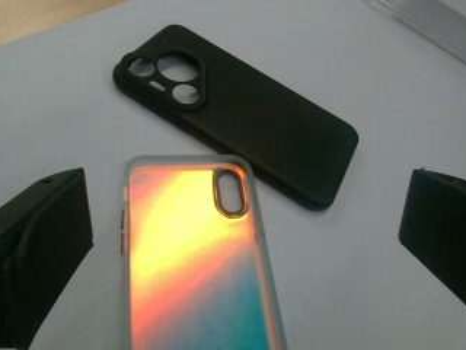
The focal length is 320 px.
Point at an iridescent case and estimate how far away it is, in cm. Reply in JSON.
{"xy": [201, 290], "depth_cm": 16.1}
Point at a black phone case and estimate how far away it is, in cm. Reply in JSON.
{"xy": [248, 118], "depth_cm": 20.9}
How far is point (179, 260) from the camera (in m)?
0.166
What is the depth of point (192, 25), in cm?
26.0
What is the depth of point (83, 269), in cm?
15.5
